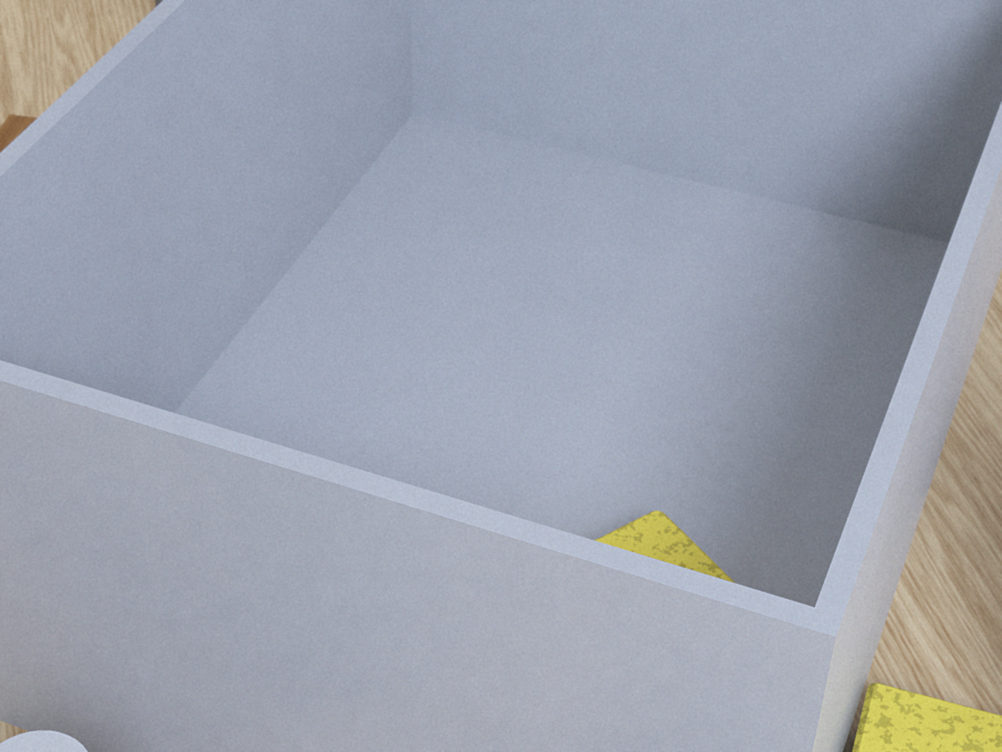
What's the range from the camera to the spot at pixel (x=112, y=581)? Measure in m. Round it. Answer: 0.55 meters
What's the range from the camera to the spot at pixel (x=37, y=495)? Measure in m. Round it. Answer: 0.54 meters
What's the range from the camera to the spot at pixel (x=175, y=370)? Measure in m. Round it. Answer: 0.74 meters
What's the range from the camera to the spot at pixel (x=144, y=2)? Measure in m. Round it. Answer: 0.99 meters
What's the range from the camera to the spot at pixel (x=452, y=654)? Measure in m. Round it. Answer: 0.51 meters
